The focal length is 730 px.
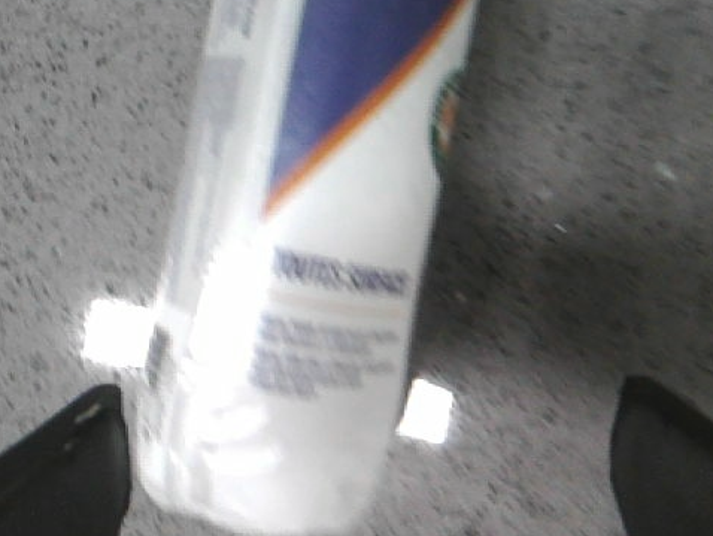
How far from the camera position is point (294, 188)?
0.557 feet

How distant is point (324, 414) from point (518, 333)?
0.096m

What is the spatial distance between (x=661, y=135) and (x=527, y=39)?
0.177 ft

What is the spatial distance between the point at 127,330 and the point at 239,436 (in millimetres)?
112

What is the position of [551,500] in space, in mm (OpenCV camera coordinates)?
(64, 76, 245)

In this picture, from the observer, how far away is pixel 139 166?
0.265m

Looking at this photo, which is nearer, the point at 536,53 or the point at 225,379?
the point at 225,379

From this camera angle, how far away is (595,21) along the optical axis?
239 mm

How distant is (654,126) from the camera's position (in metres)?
0.237

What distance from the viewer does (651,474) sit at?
10.3 centimetres

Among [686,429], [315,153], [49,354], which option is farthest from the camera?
[49,354]

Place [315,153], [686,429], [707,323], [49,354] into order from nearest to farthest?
[686,429] → [315,153] → [707,323] → [49,354]

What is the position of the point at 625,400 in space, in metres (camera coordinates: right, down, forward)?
(0.040, 0.020, 0.111)

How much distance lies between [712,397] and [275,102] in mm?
168

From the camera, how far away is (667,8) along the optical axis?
236mm

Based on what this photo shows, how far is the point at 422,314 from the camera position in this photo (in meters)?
0.251

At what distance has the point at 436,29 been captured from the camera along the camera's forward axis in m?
0.176

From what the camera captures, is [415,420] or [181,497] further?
[415,420]

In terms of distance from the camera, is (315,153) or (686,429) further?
(315,153)

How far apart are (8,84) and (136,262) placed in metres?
0.082

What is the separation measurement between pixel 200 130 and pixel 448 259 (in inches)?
3.91

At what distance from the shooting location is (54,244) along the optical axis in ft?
0.887

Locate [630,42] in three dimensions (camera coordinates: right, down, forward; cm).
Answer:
(9.0, -7.4, 23.8)
